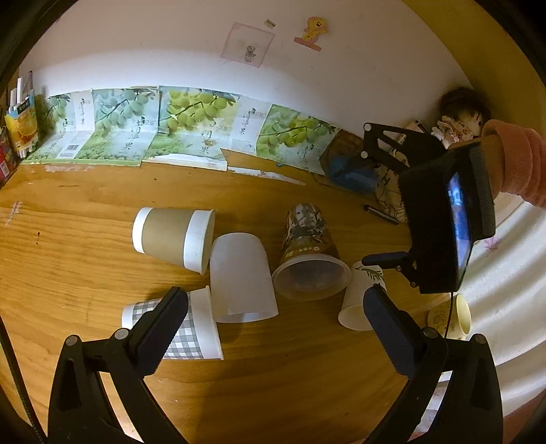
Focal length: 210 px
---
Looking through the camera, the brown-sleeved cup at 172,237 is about 0.185m away.
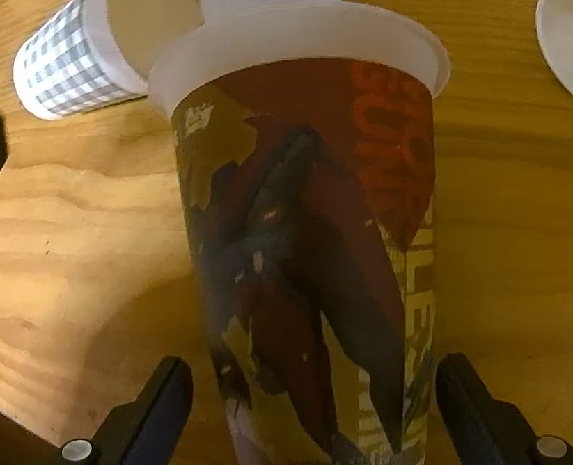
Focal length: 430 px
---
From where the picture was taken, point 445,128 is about 0.156m away.
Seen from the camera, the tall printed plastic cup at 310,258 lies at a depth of 0.085m.
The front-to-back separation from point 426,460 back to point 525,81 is 0.021m.
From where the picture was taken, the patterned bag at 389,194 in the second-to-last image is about 0.445m away.
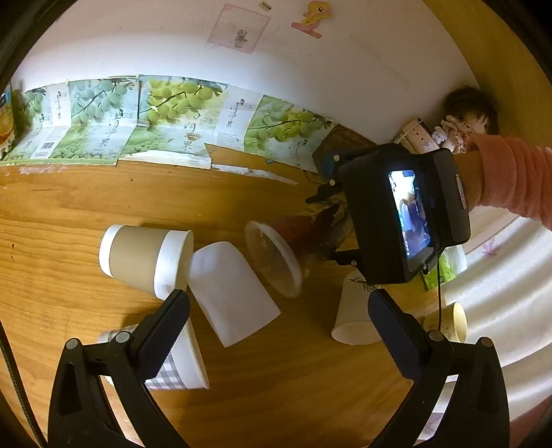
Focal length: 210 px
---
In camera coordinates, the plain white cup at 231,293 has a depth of 0.172m.
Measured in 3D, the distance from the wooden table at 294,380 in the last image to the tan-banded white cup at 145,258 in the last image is 0.200m.
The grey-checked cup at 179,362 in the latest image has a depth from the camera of 0.112m.
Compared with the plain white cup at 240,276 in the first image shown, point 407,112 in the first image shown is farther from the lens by 0.163m.
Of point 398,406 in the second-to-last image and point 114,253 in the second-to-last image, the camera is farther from point 114,253 in the second-to-last image.
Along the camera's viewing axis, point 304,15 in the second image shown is 0.081m out.
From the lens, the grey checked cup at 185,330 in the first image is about 0.138m away.
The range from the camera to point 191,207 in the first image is 0.280m.
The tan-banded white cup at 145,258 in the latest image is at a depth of 0.151m.
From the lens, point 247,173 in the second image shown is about 0.089m away.
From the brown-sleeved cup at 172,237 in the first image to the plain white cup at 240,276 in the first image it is 0.076m.
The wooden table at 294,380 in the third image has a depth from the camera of 0.193m.
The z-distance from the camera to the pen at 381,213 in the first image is 0.439m.
